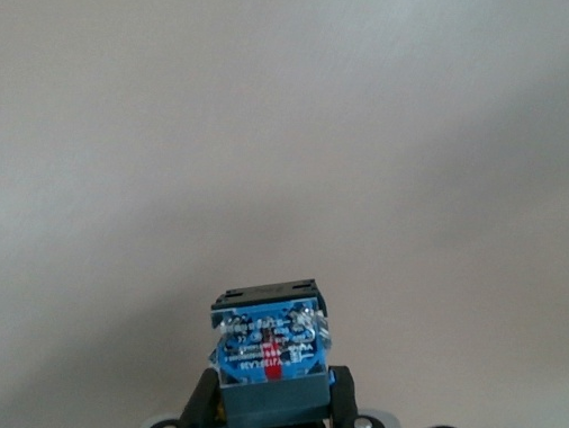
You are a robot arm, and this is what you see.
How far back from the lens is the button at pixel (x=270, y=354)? Somewhere near 13.6 cm.
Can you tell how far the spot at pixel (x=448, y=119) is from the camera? Its depth is about 32.7 cm.
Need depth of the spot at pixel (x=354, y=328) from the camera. It's roughly 36.4 cm from the lens.
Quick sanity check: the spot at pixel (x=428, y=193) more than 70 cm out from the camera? no
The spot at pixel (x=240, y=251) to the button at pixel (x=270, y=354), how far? It comes to 21.8 cm.
